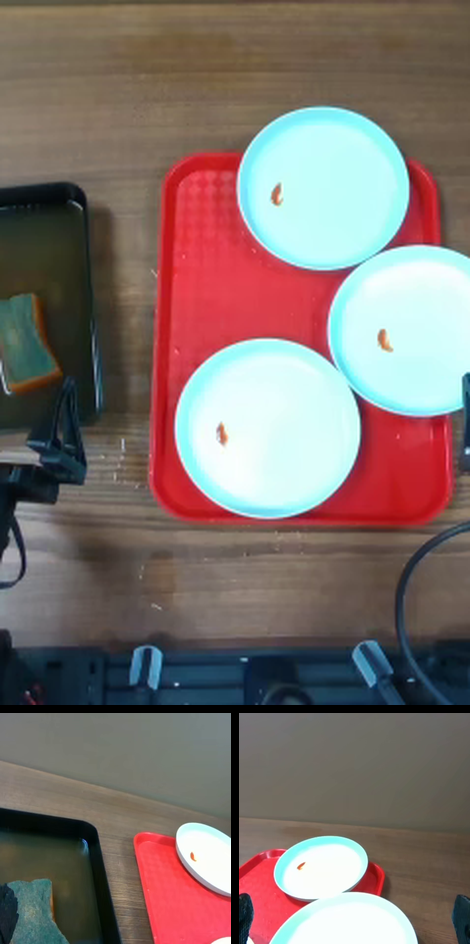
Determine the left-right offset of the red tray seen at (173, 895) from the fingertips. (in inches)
right: 3 inches
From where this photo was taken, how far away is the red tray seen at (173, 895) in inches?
14 inches
